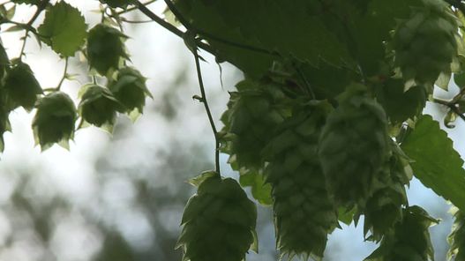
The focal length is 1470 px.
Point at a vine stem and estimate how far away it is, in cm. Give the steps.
Position in the image: (207, 108)
Edge pixels: (193, 48), (220, 174)
Apparent span = √((220 − 193)² + (174 − 48)²) = 129 px
Actual span ≈ 4.3 cm
Depth = focal length × actual span / apparent span = 1470 × 4.3 / 129 = 49.0 cm
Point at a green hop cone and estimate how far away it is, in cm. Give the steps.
Position in the image: (300, 184)
Edge pixels: (298, 108), (305, 260)
Apparent span = √((305 − 298)² + (260 − 108)²) = 152 px
Actual span ≈ 4.3 cm
Depth = focal length × actual span / apparent span = 1470 × 4.3 / 152 = 41.6 cm
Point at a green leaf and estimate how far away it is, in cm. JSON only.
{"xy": [437, 162], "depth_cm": 50.1}
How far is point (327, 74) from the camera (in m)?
0.45
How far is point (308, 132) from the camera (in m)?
0.41
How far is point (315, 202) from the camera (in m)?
0.41
